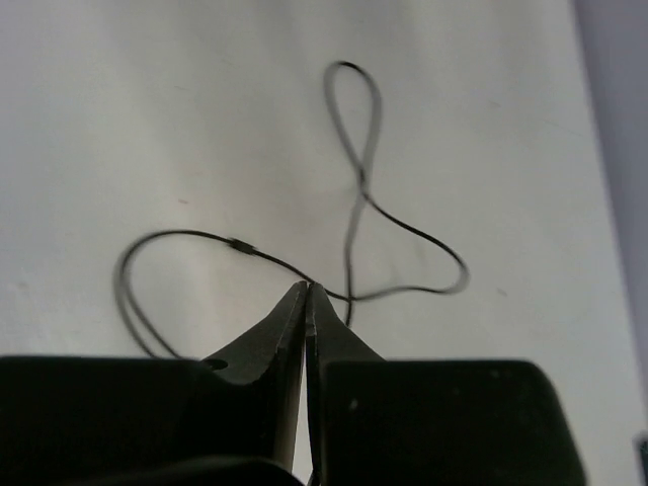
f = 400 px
pixel (x=318, y=74) distance from viewpoint (mm):
371
excess range of pixel (x=378, y=206) relative to pixel (x=57, y=295) (mm):
128
pixel (x=361, y=306) depth from viewpoint (mm):
390
distance pixel (x=361, y=306) to pixel (x=95, y=284) (mm):
230
closest to lens, pixel (x=351, y=17) or pixel (x=95, y=284):
pixel (x=95, y=284)
depth to pixel (x=306, y=231) (mm):
363
